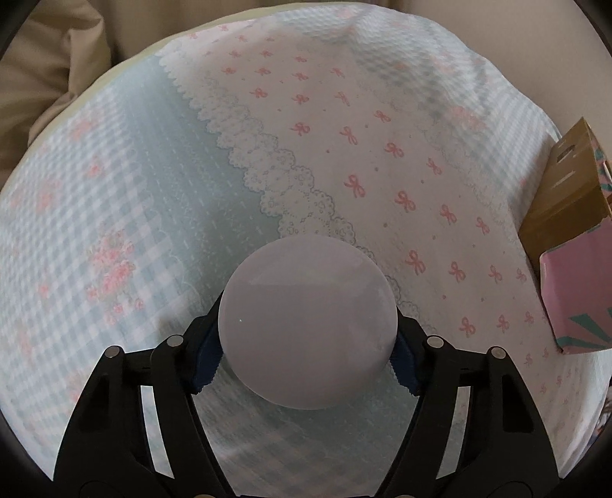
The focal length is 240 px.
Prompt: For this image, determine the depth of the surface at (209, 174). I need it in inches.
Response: 5.5 in.

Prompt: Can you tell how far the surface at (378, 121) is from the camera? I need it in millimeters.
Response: I'd say 167 mm.

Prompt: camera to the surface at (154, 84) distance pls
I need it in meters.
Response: Somewhere near 0.175 m.

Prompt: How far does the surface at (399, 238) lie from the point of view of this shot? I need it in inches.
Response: It's about 5.3 in away.

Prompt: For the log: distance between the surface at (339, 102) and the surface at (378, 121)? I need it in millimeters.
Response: Looks like 36 mm.

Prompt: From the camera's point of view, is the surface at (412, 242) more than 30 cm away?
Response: no

